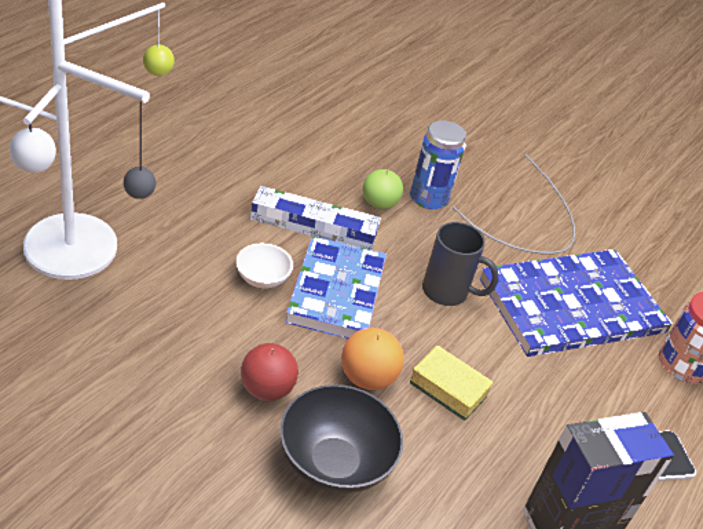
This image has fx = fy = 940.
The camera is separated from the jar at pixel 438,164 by 1.5 m.
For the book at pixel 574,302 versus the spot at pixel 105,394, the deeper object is the book at pixel 574,302.
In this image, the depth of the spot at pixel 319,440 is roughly 1.2 m.
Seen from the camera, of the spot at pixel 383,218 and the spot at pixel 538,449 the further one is the spot at pixel 383,218.
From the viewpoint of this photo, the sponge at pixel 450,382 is 1.3 m away.
